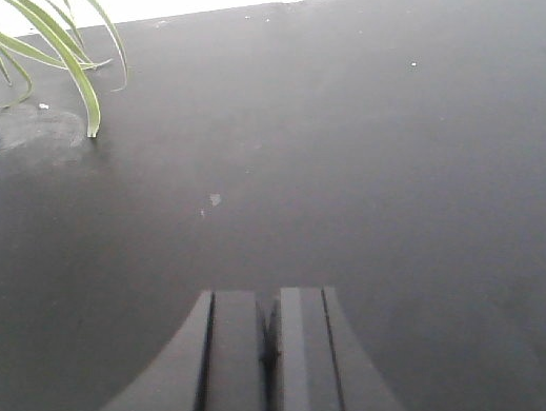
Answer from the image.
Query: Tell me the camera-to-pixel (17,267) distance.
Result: About 35.2 centimeters.
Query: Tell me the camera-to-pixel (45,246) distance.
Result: About 36.7 centimeters.
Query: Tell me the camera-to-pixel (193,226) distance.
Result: About 36.5 centimeters.
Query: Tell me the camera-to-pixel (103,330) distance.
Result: About 29.9 centimeters.
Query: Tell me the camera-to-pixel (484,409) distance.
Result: About 23.5 centimeters.
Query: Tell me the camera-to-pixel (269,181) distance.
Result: About 39.6 centimeters.
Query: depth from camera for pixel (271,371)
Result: Depth: 9.9 centimeters.
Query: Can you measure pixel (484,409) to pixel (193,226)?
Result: Approximately 21.2 centimeters.
